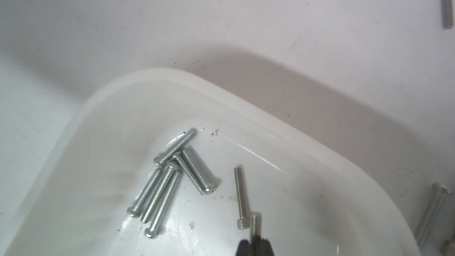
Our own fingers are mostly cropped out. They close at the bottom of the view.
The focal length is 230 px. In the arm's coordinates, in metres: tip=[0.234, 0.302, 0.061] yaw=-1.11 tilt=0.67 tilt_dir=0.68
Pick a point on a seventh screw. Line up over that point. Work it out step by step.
Seventh screw: pixel (255, 222)
Going straight down, the gripper lands at: (248, 253)
Error right in the image ~ -0.004 m
Error up in the image ~ 0.002 m
Image right, in the arm's axes = (cos(yaw), sin(yaw)) = (cos(-1.11), sin(-1.11)) = (0.445, -0.896)
Image up, in the arm's axes = (-sin(yaw), cos(yaw)) = (0.896, 0.445)
Move = error right * image right + error up * image up = -0.004 * (0.445, -0.896) + 0.002 * (0.896, 0.445) = (0.000, 0.004) m
Goal = tip + move = (0.234, 0.302) + (0.000, 0.004) = (0.234, 0.306) m
Distance to move = sqrt(0.000**2 + 0.004**2) = 0.004 m
Already lined up (within 0.02 m)? 0.004 < 0.02, so yes
